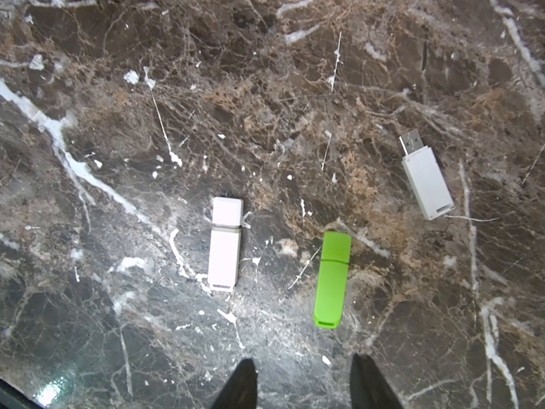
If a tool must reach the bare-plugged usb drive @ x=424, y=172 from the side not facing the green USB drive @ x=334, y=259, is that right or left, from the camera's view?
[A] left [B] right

B

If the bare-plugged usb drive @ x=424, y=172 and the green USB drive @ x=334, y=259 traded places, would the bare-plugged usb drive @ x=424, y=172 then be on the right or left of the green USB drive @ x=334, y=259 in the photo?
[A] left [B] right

A

